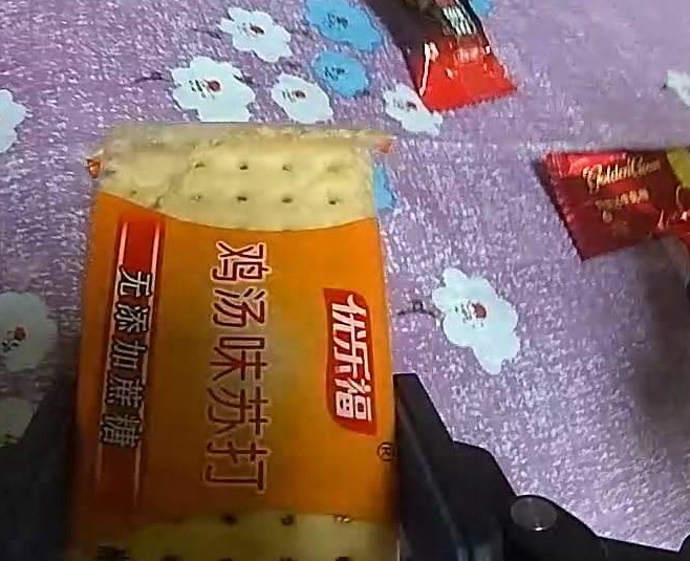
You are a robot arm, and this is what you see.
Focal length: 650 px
**Question:** I'd like the distance from the camera to the purple flowered tablecloth located at [162, 6].
**Answer:** ~18.4 centimetres

**Question:** Depth of the loose red packet located at [434, 27] from the viewer?
**Answer:** ~19.2 centimetres

**Question:** How far from the loose red packet located at [434, 27] is the surface at [42, 386]?
**Answer:** ~15.4 centimetres

**Question:** How far is the surface at [372, 482] from me, looking through this camera?
**Answer:** ~10.0 centimetres

**Question:** What depth does the camera see the surface at [573, 61] at?
**Answer:** ~22.8 centimetres

**Question:** Please compare the surface at [545, 450] and the orange cracker packet located at [235, 373] and say which is nearer to the camera.
**Answer:** The orange cracker packet located at [235, 373]

**Question:** distance camera the surface at [265, 85]
**Answer:** ~17.7 centimetres

**Question:** i need the depth for the surface at [42, 386]
**Answer:** ~11.9 centimetres

